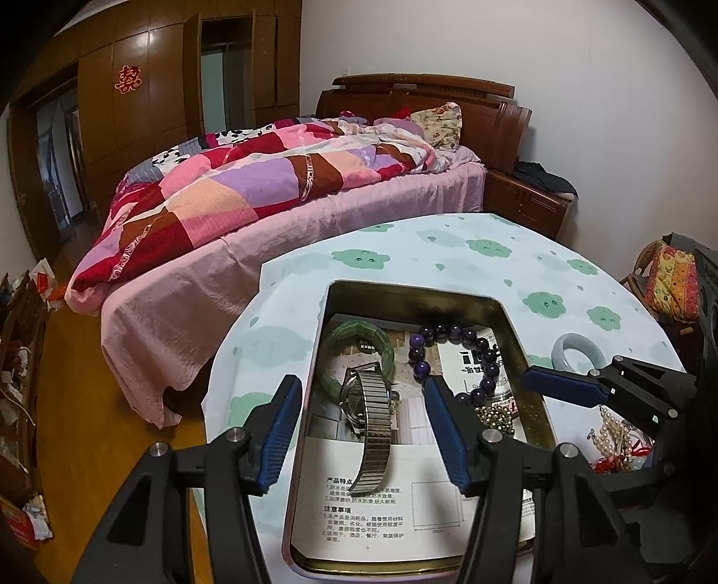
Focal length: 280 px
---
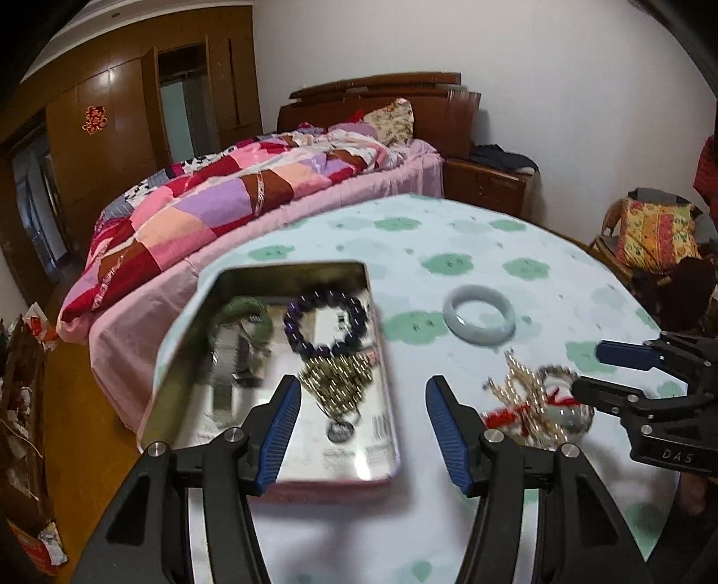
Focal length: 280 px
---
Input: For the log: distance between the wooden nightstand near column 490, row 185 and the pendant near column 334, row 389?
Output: 156.6 cm
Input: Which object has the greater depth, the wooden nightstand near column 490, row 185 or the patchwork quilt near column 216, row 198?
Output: the wooden nightstand
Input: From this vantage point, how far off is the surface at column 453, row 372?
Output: 20.8 cm
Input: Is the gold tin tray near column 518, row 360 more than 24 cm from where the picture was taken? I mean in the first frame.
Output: no
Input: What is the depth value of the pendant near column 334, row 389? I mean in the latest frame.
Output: 19.1 cm
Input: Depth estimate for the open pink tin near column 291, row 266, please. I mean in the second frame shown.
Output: 25.7 cm
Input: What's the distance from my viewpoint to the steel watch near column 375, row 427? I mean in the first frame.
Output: 13.7 cm
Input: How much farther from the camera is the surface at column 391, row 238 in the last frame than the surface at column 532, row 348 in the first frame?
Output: 13.7 cm
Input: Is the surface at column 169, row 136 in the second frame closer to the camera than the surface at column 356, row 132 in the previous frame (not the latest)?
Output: no
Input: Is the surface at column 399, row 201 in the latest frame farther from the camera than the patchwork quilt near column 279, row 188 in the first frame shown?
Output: no
